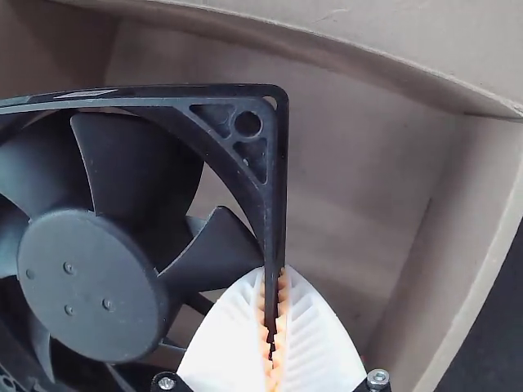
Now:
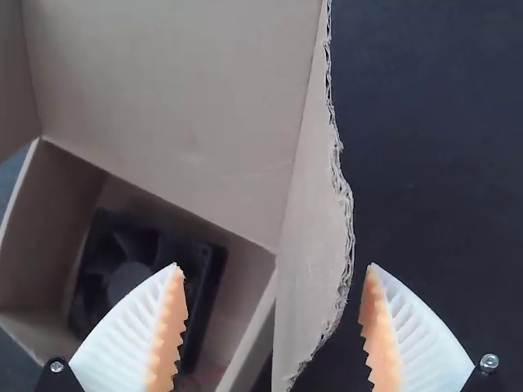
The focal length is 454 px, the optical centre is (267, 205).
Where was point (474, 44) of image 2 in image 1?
out of view
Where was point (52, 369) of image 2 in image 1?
on the gripper
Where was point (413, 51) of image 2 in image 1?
out of view
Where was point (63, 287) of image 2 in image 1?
hidden
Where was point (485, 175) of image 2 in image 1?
out of view
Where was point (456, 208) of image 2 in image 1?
out of view
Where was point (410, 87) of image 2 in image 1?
out of view
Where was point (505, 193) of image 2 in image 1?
out of view
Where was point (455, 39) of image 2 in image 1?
out of view
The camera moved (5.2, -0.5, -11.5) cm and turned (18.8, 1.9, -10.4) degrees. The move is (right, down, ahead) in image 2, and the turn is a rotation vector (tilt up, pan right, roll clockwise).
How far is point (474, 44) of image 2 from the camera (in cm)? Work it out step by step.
Same point in image 1: out of view, so can't triangulate
Estimated depth: about 28.8 cm
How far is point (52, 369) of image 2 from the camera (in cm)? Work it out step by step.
Same point in image 1: it moves with the camera, so can't triangulate
Estimated depth: about 8.8 cm
